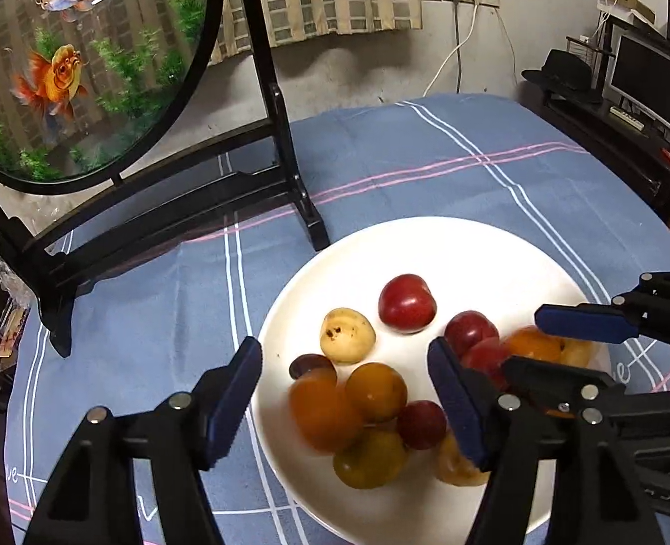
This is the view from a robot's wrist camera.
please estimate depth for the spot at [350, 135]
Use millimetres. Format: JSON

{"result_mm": 398}

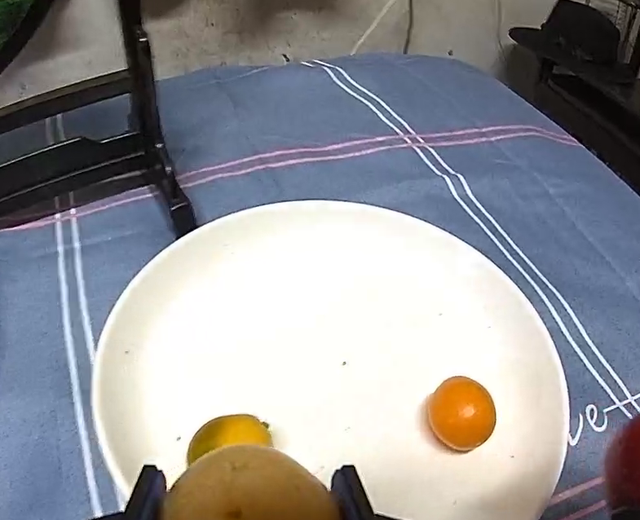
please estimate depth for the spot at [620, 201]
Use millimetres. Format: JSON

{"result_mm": 442}

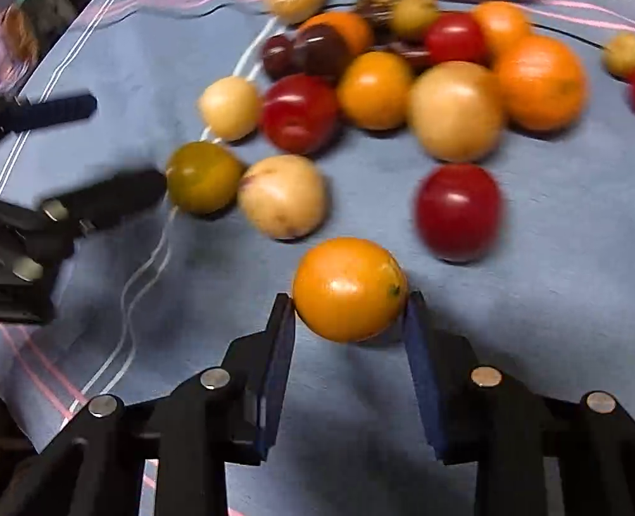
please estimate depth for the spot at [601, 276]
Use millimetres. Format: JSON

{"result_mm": 133}

